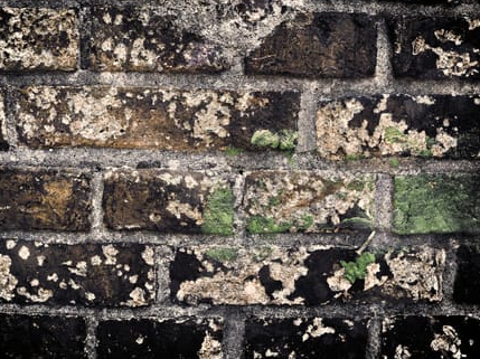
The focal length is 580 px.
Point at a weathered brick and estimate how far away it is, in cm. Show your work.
Position in the image: (151, 117)
Endpoints: (17, 117), (297, 117)
Size in the image = 297 − 17 = 280 px
Actual size ≈ 21.5 cm
Depth = focal length × actual size / size in the image = 580 × 21.5 / 280 = 44.5 cm
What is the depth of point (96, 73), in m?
0.440
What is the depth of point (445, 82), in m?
0.448
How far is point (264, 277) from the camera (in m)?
0.458
